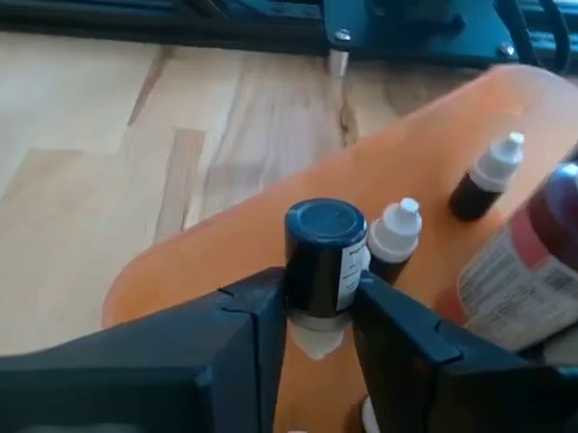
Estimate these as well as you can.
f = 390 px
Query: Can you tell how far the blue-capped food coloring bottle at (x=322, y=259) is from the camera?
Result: About 85 mm
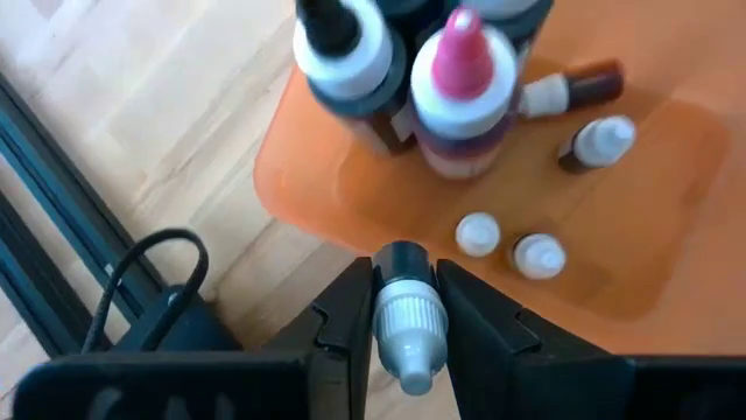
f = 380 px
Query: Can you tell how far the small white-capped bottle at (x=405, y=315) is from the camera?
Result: About 79 mm
